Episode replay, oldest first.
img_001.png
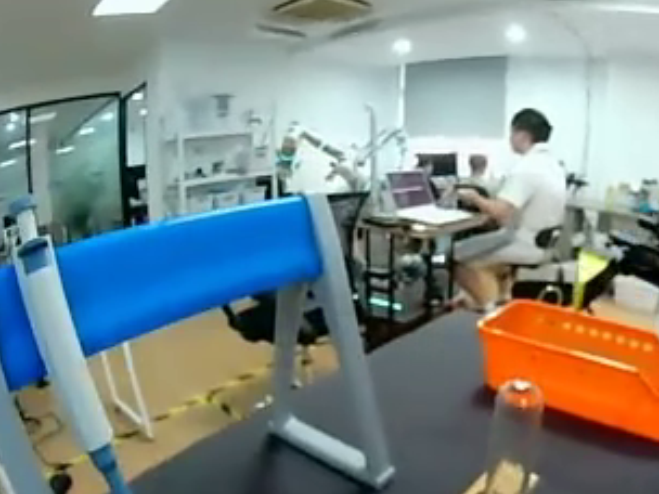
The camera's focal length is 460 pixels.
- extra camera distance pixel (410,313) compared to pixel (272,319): 1.1 m
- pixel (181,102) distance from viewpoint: 4.5 m
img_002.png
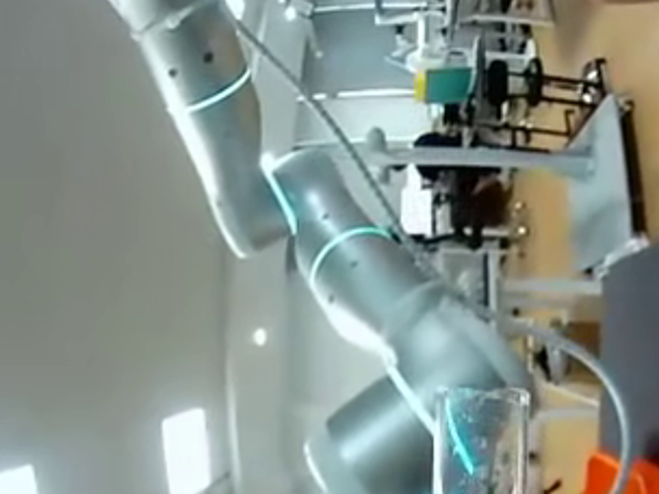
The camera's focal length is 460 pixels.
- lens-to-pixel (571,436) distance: 2.4 m
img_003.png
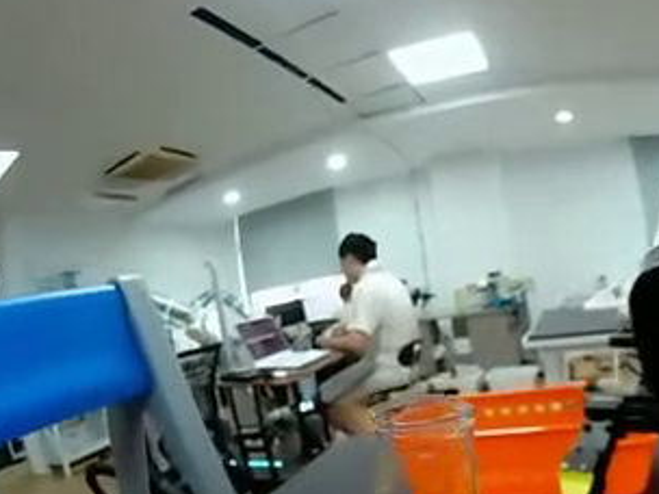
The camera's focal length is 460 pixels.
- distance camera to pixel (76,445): 3.7 m
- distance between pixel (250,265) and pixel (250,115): 3.1 m
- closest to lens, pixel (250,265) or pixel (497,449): Pixel (497,449)
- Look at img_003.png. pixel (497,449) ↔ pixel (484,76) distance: 3.6 m
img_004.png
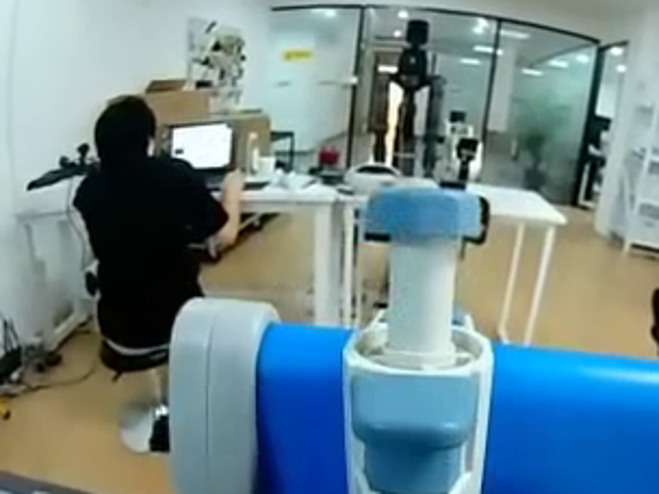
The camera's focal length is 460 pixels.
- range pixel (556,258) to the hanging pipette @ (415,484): 3.7 m
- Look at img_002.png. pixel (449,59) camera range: 3.9 m
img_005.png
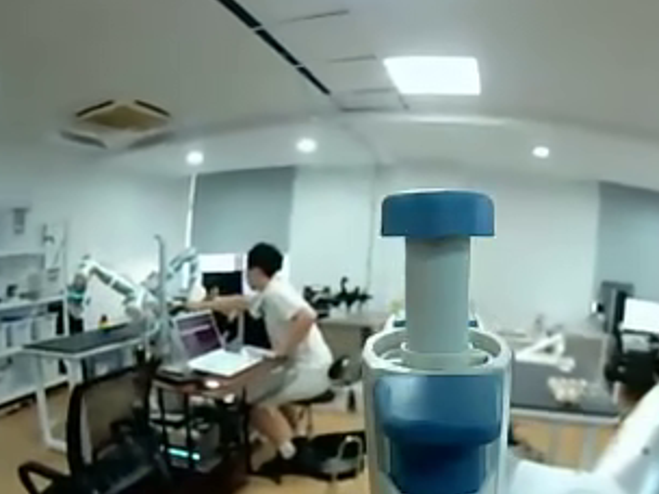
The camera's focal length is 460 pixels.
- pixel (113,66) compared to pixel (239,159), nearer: Pixel (113,66)
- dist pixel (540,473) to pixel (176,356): 2.3 m
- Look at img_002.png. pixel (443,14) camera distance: 4.1 m
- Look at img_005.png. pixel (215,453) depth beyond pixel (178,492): 0.4 m
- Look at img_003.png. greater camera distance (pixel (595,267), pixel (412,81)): Pixel (595,267)
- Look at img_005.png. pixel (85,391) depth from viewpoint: 1.2 m
